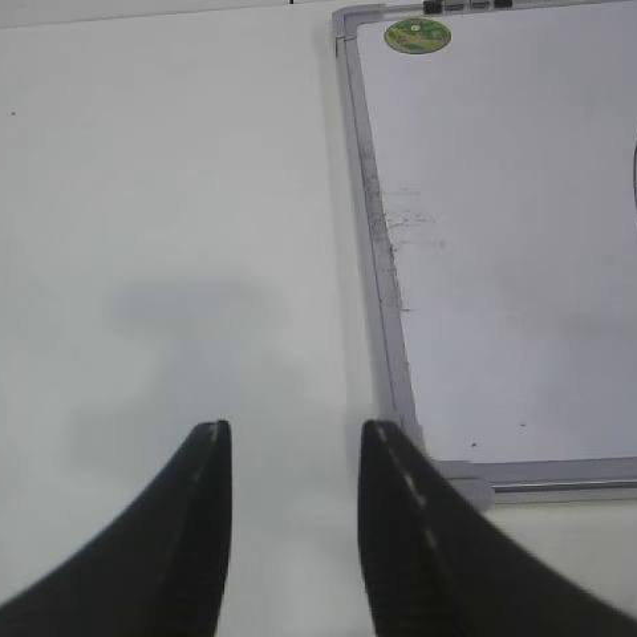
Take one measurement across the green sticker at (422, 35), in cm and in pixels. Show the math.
Real span ≈ 5.3 cm
Opposite edges: (385, 35), (450, 35)
Span in the image = 450 − 385 = 65 px
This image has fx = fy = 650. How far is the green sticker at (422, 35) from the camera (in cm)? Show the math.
Depth = focal length × real span ÷ span in the image = 650 × 5.3 ÷ 65 = 53.0 cm
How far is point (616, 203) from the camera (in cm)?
41.1
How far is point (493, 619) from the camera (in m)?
0.063
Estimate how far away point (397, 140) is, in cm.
46.9
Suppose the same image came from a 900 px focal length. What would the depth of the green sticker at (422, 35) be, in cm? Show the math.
Depth = focal length × real span ÷ span in the image = 900 × 5.3 ÷ 65 = 73.4 cm
